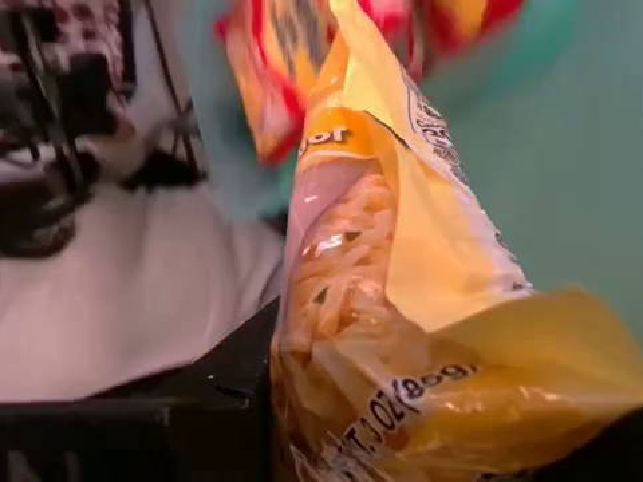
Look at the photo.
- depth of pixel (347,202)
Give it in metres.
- 0.089m.
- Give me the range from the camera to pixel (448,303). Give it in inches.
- 2.8in.
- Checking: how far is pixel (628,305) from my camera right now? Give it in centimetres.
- 19.5cm.
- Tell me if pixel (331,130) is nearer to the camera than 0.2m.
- Yes.
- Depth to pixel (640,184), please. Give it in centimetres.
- 18.6cm.
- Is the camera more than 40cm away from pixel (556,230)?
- No.
